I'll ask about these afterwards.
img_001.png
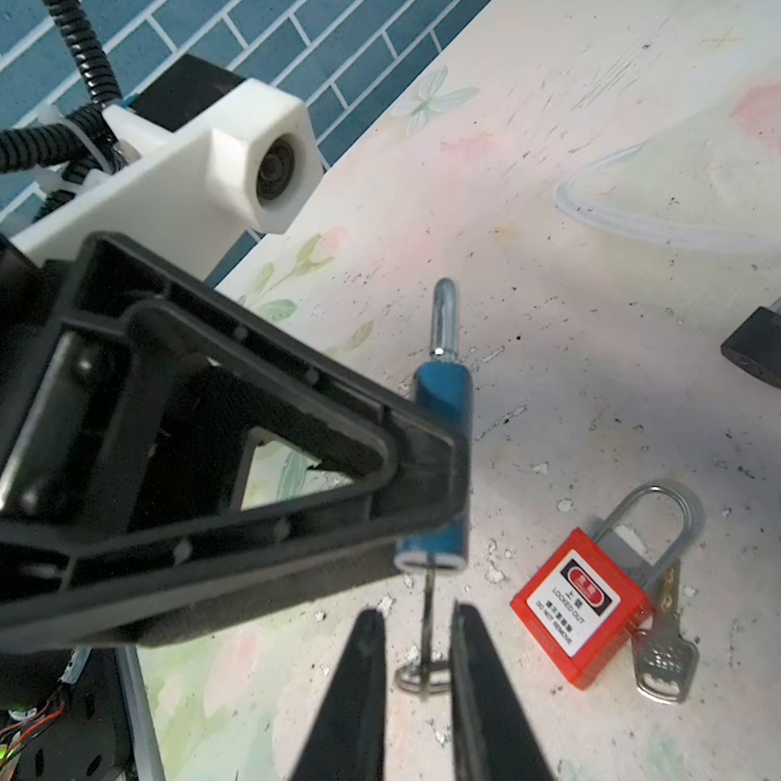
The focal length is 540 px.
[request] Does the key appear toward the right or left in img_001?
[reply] Right.
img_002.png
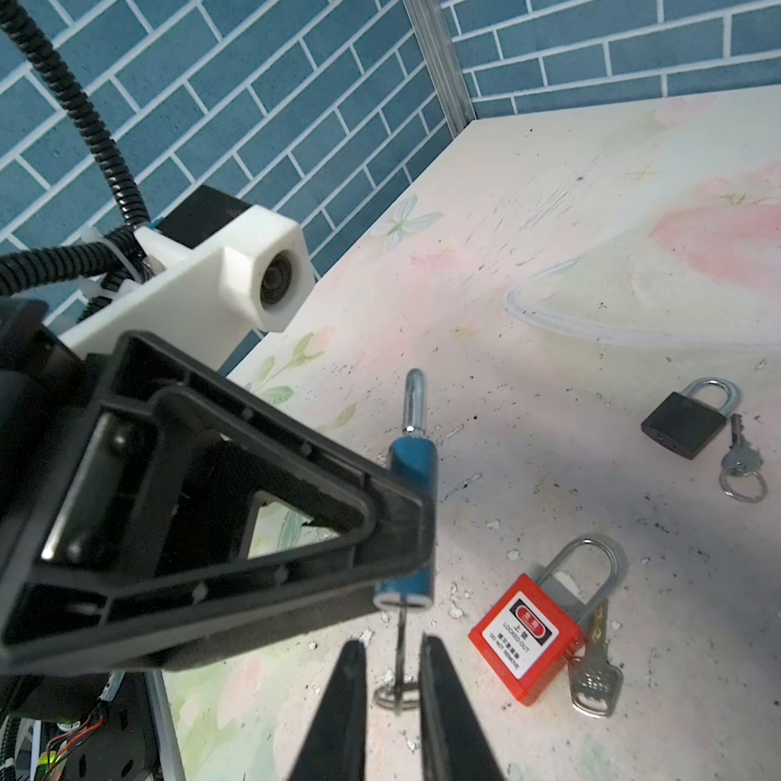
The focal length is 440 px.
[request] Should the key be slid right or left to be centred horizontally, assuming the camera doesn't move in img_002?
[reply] Left.
